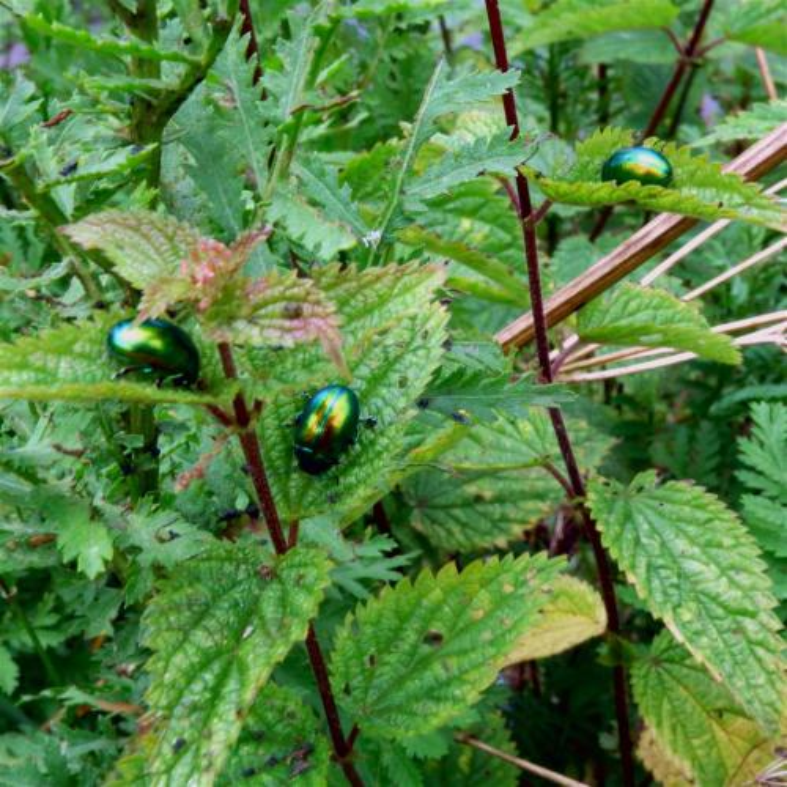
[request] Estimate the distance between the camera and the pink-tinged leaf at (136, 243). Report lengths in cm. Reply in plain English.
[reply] The camera is 15 cm from the pink-tinged leaf at (136, 243).
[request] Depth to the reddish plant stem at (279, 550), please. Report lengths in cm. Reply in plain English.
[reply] 17 cm, roughly.
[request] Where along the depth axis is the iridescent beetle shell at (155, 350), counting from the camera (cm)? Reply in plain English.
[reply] Maybe 15 cm.
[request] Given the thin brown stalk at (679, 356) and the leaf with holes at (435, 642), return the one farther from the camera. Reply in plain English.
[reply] The thin brown stalk, I'd say.
